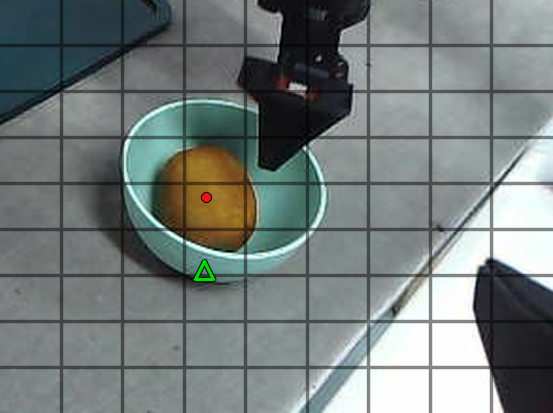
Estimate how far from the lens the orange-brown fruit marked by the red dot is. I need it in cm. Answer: 48.6
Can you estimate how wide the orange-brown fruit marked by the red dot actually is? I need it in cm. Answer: 5.7
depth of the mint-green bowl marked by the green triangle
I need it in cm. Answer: 47.0
